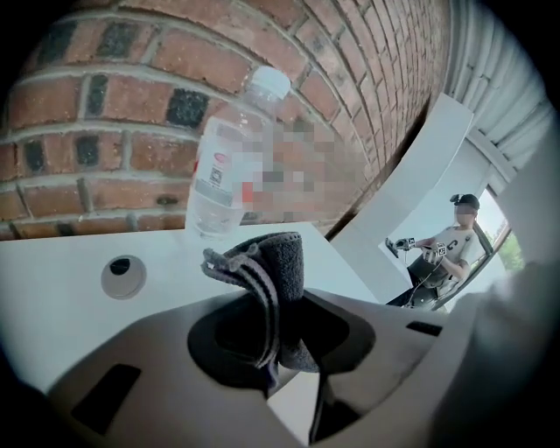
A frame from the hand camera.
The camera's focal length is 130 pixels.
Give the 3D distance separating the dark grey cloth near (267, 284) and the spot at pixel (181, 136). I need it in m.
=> roughly 0.184 m
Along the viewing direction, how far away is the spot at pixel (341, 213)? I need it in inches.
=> roughly 31.5 in
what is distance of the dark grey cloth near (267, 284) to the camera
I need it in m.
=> roughly 0.073 m
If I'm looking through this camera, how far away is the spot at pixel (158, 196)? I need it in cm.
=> roughly 14.9 cm
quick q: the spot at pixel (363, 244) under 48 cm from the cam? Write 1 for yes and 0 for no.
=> 0
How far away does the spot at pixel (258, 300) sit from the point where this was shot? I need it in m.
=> roughly 0.074 m
